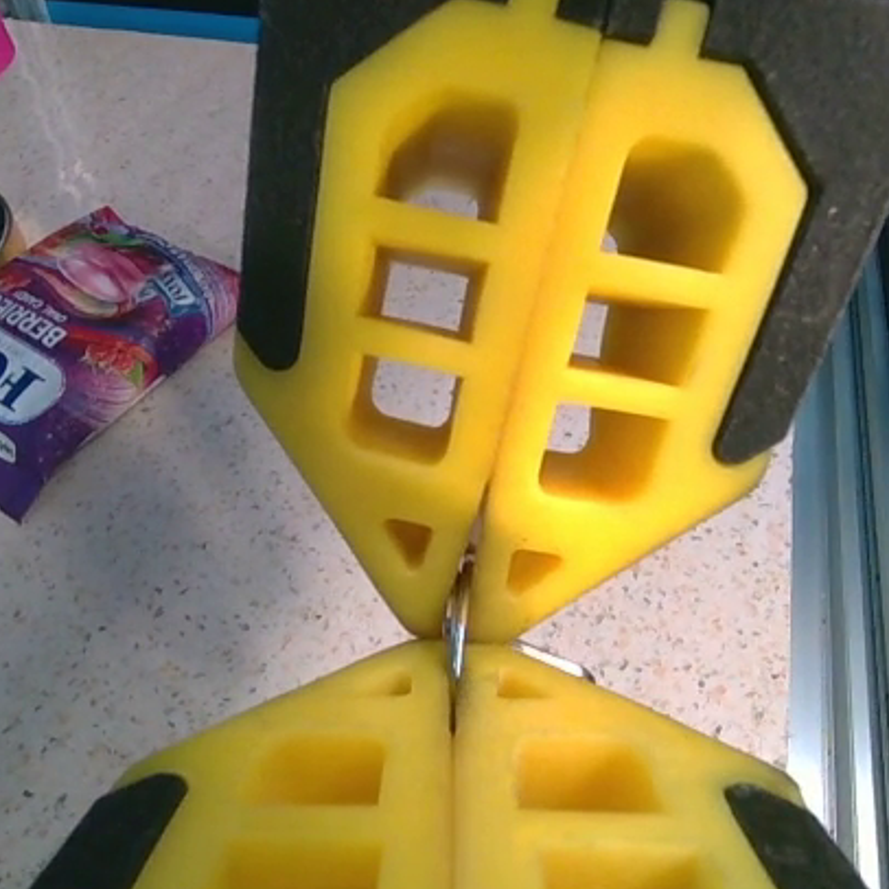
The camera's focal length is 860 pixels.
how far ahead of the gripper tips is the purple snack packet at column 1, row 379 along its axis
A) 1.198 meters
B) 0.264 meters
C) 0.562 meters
B

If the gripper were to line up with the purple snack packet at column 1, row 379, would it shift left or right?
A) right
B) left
B

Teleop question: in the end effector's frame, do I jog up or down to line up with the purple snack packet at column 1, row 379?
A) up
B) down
B

